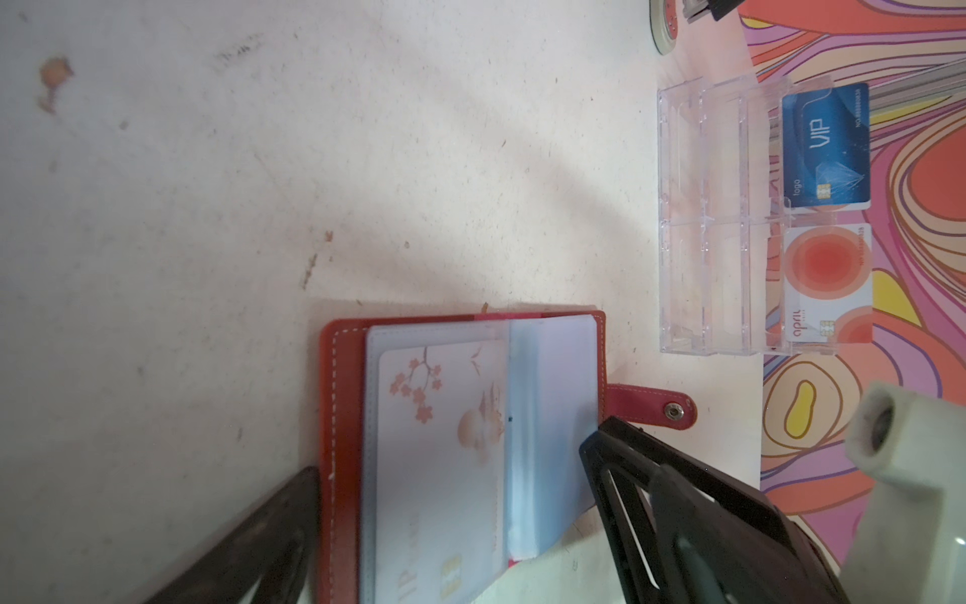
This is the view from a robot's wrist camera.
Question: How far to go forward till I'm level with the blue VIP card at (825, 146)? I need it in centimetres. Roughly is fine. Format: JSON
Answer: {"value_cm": 21}

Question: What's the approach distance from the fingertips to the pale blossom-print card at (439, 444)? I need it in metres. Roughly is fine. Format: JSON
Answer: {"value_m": 0.02}

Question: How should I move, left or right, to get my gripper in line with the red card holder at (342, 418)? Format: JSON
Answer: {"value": "left"}

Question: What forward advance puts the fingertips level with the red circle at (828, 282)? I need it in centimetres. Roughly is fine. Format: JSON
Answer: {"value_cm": 17}

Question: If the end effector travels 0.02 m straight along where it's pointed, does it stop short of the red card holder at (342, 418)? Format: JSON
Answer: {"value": false}

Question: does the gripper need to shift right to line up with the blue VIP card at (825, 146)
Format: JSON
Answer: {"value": true}

